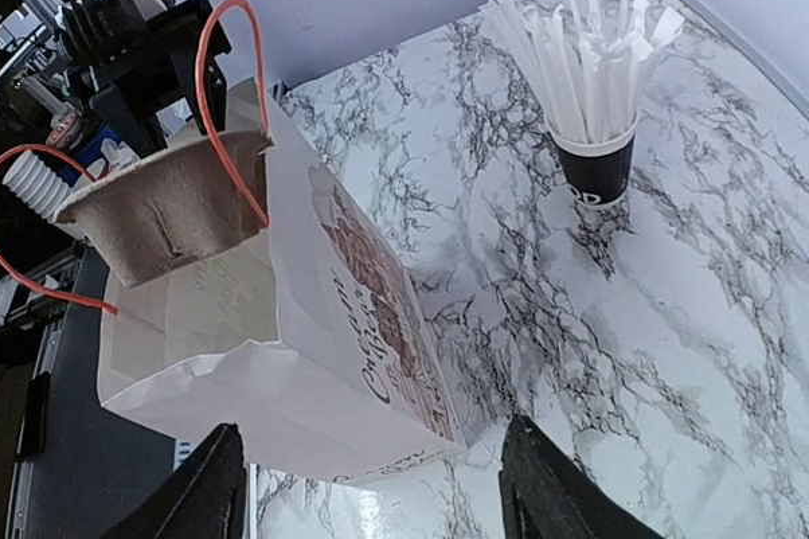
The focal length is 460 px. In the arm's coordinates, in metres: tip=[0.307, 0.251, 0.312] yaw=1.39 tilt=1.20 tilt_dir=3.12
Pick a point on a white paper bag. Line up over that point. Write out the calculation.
White paper bag: pixel (293, 338)
Where the gripper would land: (517, 506)
Error right in the picture ≈ -0.046 m
Error up in the picture ≈ 0.054 m
Picture right, in the arm's axes = (cos(yaw), sin(yaw)) = (cos(1.39), sin(1.39)) = (0.180, 0.984)
Picture up, in the arm's axes = (-sin(yaw), cos(yaw)) = (-0.984, 0.180)
Move = error right * picture right + error up * picture up = -0.046 * (0.180, 0.984) + 0.054 * (-0.984, 0.180) = (-0.061, -0.036) m
New position = tip + move = (0.307, 0.251) + (-0.061, -0.036) = (0.246, 0.215) m
Length of the move = sqrt((-0.061)^2 + (-0.036)^2) = 0.071 m
Already lined up (within 0.02 m)? 0.071 >= 0.02, so no
